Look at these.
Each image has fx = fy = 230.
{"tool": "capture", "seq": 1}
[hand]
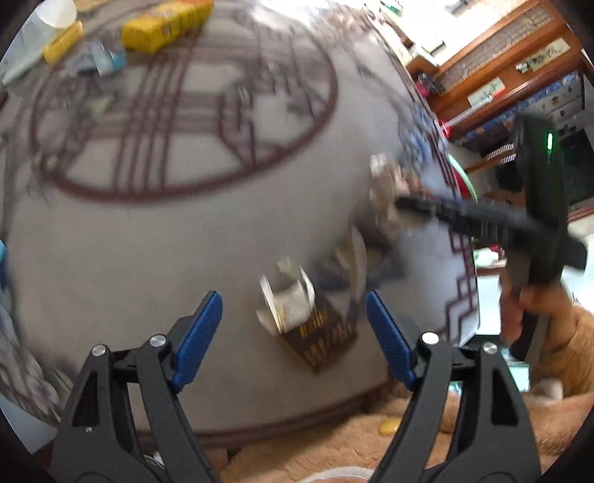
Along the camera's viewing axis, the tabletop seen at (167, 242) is 5.9 inches out.
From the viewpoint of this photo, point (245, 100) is 7.9 inches away.
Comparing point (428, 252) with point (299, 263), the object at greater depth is point (428, 252).
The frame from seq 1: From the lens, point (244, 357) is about 6.0 inches away.
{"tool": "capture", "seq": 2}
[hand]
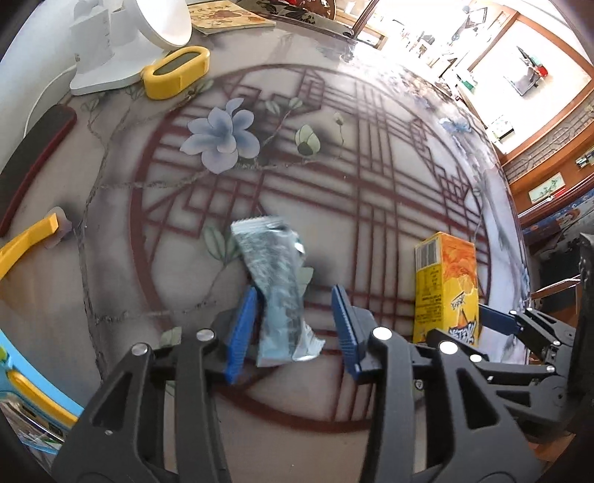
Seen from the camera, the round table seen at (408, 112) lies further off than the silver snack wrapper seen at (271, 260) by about 6.6 inches.
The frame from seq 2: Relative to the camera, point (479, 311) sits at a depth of 6.1 inches.
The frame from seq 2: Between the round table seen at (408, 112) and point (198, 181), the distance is 13.0 inches.
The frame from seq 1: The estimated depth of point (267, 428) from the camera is 5.5 inches.
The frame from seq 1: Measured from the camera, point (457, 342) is 9.5 inches away.
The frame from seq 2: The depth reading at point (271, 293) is 4.9 inches.
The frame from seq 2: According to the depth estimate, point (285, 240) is 5.3 inches from the camera.
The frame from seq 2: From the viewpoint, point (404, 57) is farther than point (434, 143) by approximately 89.4 inches.
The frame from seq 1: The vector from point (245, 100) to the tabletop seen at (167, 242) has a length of 6.2 inches.
